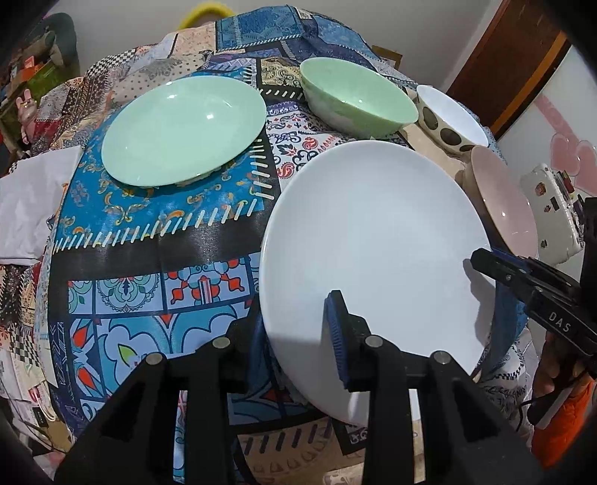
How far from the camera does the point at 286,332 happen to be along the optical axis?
0.336 ft

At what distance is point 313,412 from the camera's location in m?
0.11

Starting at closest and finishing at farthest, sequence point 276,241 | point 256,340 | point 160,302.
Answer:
point 256,340 < point 276,241 < point 160,302

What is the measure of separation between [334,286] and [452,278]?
0.11 meters

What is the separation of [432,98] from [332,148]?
31.2cm

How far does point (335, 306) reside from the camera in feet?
0.34

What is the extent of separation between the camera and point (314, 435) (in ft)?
0.34

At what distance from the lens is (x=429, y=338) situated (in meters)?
0.14

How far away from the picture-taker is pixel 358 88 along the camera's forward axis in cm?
25.1

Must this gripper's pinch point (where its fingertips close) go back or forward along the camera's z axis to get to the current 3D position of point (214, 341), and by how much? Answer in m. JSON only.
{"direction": "back", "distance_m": 0.055}

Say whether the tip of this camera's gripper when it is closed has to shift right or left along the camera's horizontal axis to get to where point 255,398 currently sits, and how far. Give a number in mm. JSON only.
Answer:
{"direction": "left", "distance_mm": 27}

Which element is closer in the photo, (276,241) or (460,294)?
(276,241)

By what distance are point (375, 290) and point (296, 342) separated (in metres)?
0.07

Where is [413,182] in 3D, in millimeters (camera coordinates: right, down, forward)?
(91, -47, 164)

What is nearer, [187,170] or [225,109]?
[187,170]

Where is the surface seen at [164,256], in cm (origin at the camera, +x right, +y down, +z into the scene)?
(-9.9, 1.1, 14.7)

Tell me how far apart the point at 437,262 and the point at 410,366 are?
0.12 meters

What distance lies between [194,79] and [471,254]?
36.2cm

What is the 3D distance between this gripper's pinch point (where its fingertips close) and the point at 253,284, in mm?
36

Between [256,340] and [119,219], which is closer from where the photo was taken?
[256,340]

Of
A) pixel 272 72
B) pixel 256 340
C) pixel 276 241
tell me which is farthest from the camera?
pixel 272 72

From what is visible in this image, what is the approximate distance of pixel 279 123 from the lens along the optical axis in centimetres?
20.9

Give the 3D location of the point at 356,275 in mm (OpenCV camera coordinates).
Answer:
(36, 22, 141)

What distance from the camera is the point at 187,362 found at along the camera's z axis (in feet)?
0.22

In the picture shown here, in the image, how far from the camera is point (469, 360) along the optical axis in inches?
4.85

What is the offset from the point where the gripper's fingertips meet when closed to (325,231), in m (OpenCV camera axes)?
(0.016, -0.041, 0.008)

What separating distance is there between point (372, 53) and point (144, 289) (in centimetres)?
80.8
